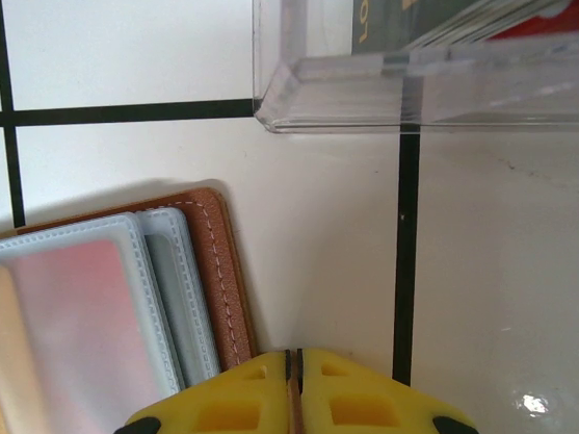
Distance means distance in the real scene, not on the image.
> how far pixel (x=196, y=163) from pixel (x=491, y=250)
About 6.6cm
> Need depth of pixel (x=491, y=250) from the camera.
About 8.2cm
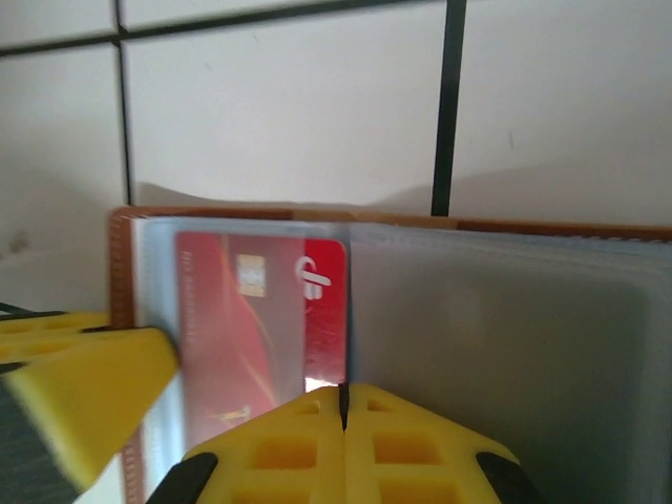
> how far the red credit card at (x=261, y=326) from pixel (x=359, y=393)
About 3.6cm
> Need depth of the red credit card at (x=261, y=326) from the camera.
About 10.9cm
